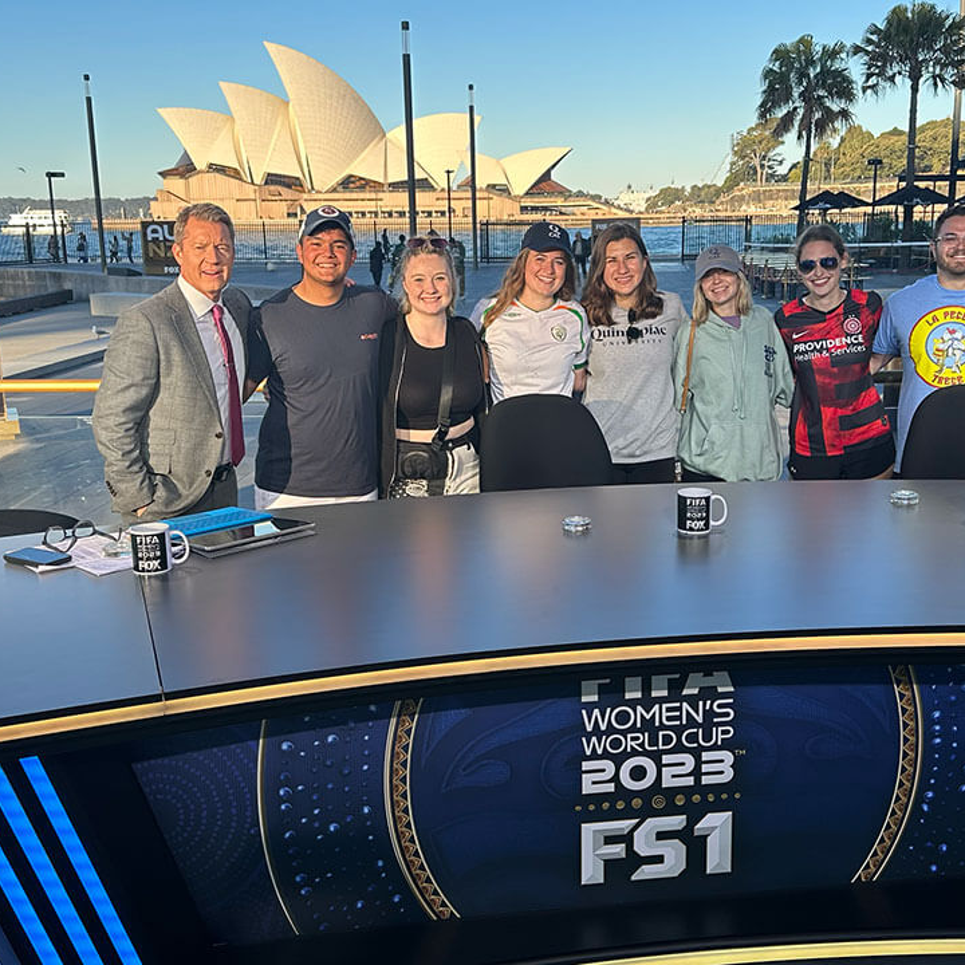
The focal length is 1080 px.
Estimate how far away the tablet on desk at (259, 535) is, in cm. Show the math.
Opposite edges: (190, 551), (313, 522)
True size: about 28.8 cm
Size in pixels = sqrt((313 - 190)^2 + (551 - 522)^2) = 126 px
Distance = focal length * true size / size in pixels = 1080 * 28.8 / 126 = 246.9 cm
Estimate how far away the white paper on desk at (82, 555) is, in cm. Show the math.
Opposite edges: (43, 544), (132, 568)
True size: about 19.7 cm
Size in pixels = sqrt((132 - 43)^2 + (568 - 544)^2) = 92 px
Distance = focal length * true size / size in pixels = 1080 * 19.7 / 92 = 231.3 cm
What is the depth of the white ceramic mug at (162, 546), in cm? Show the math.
Opposite edges: (129, 548), (190, 548)
True size: about 12.7 cm
Size in pixels = 190 - 129 = 61 px
Distance = focal length * true size / size in pixels = 1080 * 12.7 / 61 = 224.9 cm
